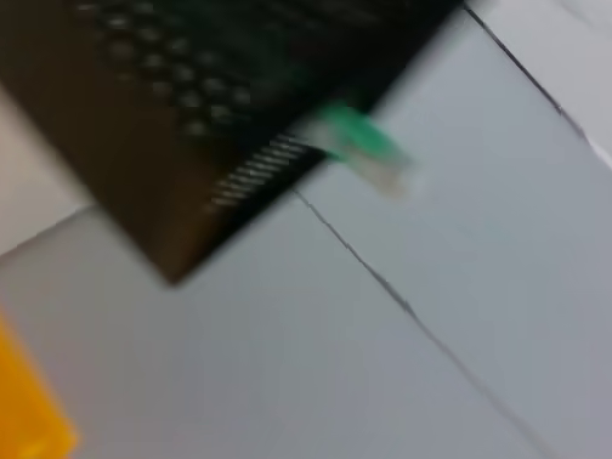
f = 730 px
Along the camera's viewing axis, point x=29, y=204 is 40.1 cm out.
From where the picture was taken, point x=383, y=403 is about 52.2 cm away.
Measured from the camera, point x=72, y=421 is 42.3 cm away.
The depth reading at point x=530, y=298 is 65.1 cm.
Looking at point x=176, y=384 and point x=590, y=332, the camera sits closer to point x=176, y=384.
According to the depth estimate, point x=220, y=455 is 45.0 cm from the camera.
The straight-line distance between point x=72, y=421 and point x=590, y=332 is 46.3 cm.
